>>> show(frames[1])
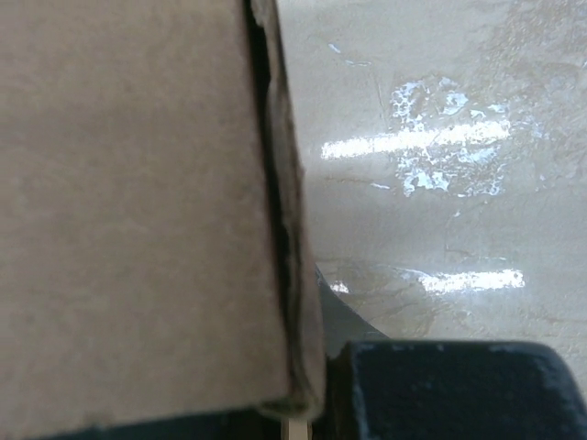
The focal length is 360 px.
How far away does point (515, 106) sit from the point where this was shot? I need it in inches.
9.0 inches
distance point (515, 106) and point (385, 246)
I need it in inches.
4.8 inches
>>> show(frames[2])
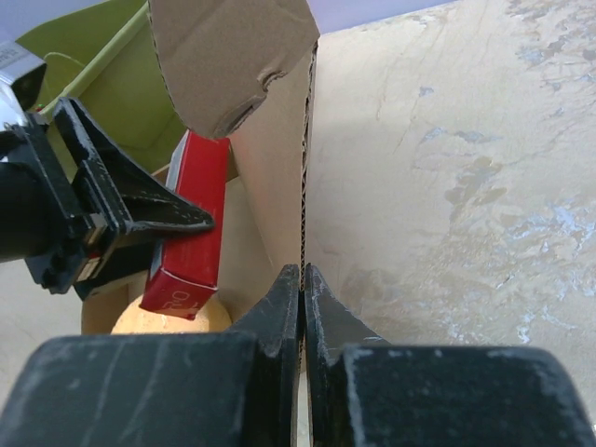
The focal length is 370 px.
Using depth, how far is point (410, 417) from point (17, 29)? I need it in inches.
38.4 inches
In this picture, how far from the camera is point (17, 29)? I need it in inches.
27.9 inches
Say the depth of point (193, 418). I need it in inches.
1.2 inches
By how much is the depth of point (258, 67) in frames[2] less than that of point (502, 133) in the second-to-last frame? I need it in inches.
4.8 inches
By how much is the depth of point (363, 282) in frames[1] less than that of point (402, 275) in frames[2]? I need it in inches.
1.7 inches
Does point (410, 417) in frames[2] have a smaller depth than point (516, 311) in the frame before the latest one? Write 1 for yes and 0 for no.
1
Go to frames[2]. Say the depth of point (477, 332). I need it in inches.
10.1 inches
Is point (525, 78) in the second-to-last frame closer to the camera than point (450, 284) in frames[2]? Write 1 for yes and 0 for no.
1
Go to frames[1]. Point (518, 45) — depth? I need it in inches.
8.9 inches
